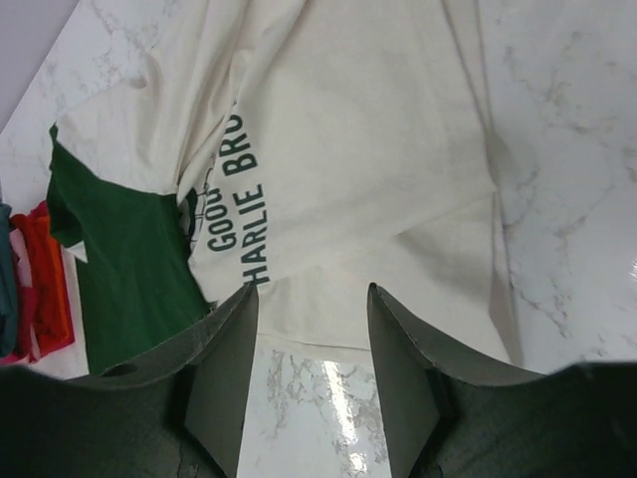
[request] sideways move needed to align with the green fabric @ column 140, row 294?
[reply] 19.1 centimetres to the left
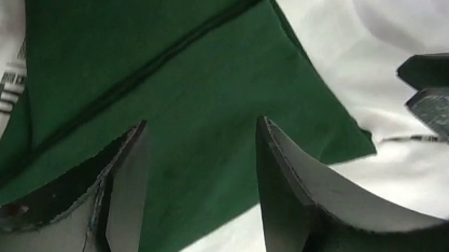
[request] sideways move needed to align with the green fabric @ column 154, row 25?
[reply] 2.3 centimetres to the left
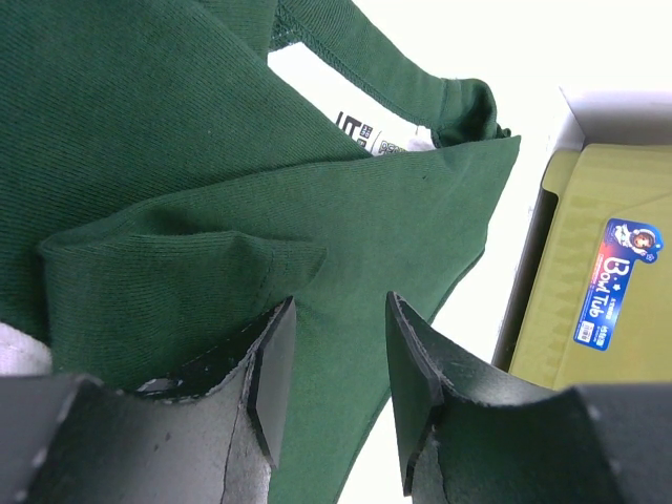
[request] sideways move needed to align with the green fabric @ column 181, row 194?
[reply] 3.9 centimetres to the left
